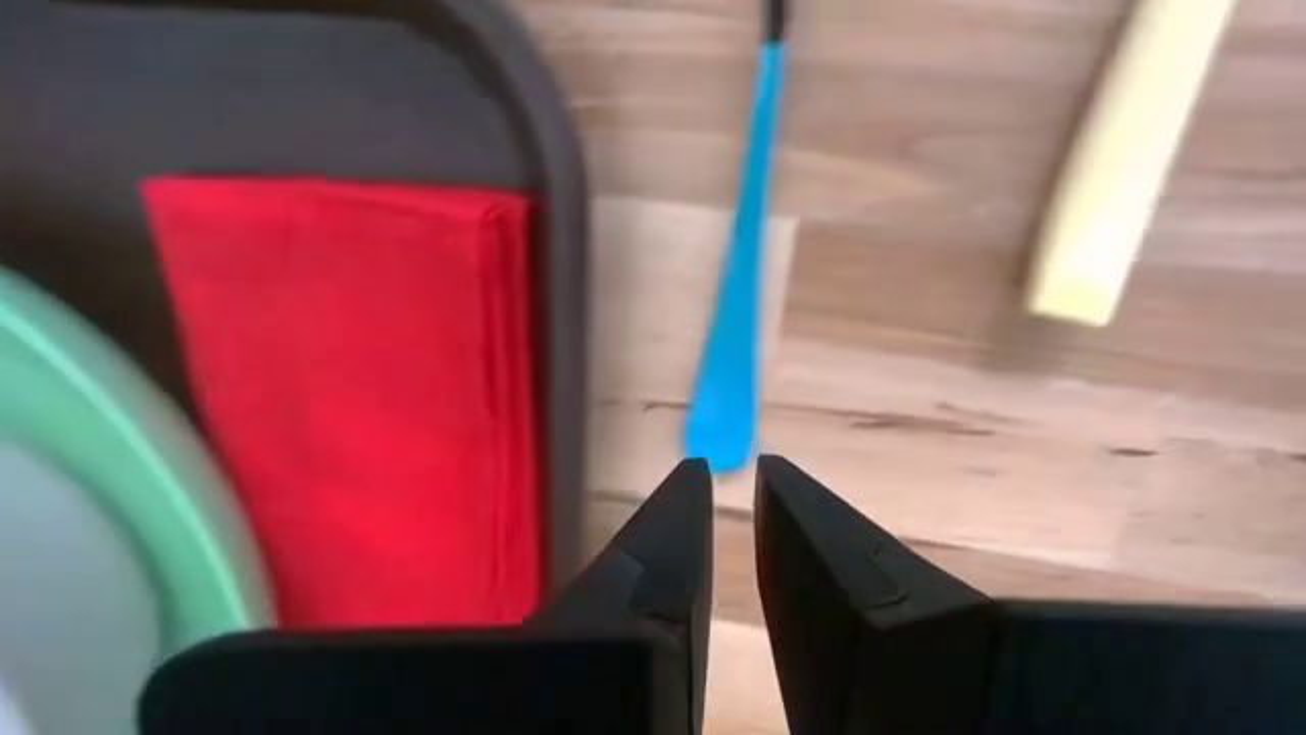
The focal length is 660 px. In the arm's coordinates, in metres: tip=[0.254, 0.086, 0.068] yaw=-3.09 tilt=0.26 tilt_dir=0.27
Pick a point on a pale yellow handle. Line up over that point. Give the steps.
Pale yellow handle: at (1127, 166)
Spot straight below the gripper: (775, 327)
Gap right in the picture ~ 0.073 m
Gap up in the picture ~ 0.044 m
Picture right, in the arm's axes = (cos(yaw), sin(yaw)) = (cos(-3.09), sin(-3.09)) = (-0.999, -0.052)
Picture up, in the arm's axes = (-sin(yaw), cos(yaw)) = (0.052, -0.999)
Move = gap right * picture right + gap up * picture up = 0.073 * (-0.999, -0.052) + 0.044 * (0.052, -0.999) = (-0.071, -0.048) m
Goal = tip + move = (0.254, 0.086) + (-0.071, -0.048) = (0.183, 0.038) m
Distance to move = sqrt((-0.071)**2 + (-0.048)**2) = 0.086 m
Lined up to begin with (within 0.02 m)? 0.086 >= 0.02, so no
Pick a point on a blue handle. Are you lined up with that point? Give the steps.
Blue handle: at (739, 307)
Spot straight below the gripper: (775, 327)
Gap right in the picture ~ -0.009 m
Gap up in the picture ~ 0.005 m
Picture right, in the arm's axes = (cos(yaw), sin(yaw)) = (cos(-3.09), sin(-3.09)) = (-0.999, -0.052)
Picture up, in the arm's axes = (-sin(yaw), cos(yaw)) = (0.052, -0.999)
Move = gap right * picture right + gap up * picture up = -0.009 * (-0.999, -0.052) + 0.005 * (0.052, -0.999) = (0.009, -0.005) m
Goal = tip + move = (0.254, 0.086) + (0.009, -0.005) = (0.263, 0.081) m
Distance to move = sqrt(0.009**2 + (-0.005)**2) = 0.010 m
Lined up (within 0.02 m)? 0.010 < 0.02, so yes
